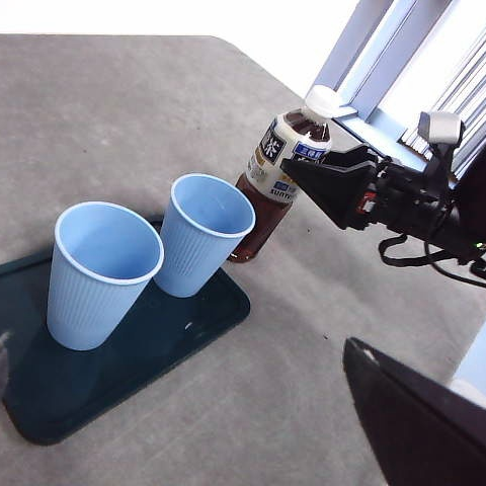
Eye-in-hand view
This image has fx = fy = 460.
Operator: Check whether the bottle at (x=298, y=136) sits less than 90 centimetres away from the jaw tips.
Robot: yes
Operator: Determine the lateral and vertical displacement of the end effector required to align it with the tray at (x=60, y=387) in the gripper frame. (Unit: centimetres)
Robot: left: 9.4 centimetres, down: 16.5 centimetres
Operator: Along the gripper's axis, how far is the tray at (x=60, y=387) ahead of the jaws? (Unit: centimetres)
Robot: approximately 19.9 centimetres
